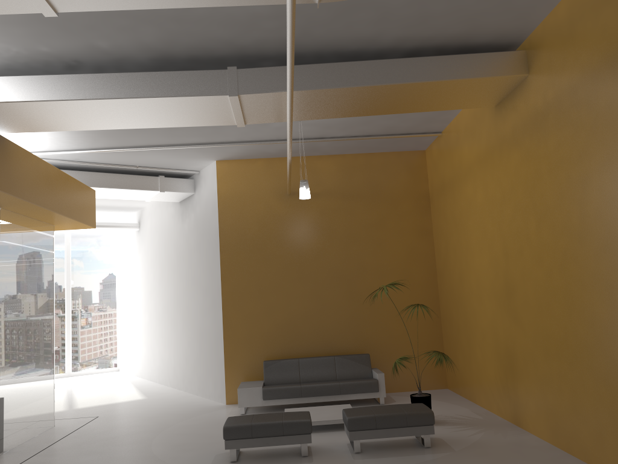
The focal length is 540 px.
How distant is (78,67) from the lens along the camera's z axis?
236 inches

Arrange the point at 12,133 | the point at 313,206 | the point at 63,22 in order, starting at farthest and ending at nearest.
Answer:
the point at 313,206 > the point at 12,133 > the point at 63,22

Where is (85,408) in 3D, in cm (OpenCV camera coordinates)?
(-426, 335, 1019)

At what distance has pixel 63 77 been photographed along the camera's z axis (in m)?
5.76

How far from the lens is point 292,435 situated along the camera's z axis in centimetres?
606

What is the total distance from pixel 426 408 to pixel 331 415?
1631 mm

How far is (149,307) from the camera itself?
44.9 feet

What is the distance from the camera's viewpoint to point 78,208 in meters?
8.87

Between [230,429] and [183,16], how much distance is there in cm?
438

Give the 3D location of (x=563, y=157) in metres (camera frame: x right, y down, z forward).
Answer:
(2.55, -0.75, 5.35)

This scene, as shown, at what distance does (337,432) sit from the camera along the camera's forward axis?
711 cm

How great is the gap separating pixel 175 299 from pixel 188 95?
23.2ft

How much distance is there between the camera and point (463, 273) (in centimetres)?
858

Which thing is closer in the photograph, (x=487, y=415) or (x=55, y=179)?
(x=487, y=415)

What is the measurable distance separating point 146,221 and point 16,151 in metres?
7.21

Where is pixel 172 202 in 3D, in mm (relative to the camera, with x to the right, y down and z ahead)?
(-3122, -672, 12279)

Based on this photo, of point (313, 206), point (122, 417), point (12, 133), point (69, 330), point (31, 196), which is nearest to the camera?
point (31, 196)

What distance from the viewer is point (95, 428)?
27.4 ft

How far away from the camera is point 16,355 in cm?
757

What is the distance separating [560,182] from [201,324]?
7.39m

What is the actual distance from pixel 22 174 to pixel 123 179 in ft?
11.0

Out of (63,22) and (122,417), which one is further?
(122,417)

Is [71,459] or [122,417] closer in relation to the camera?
[71,459]
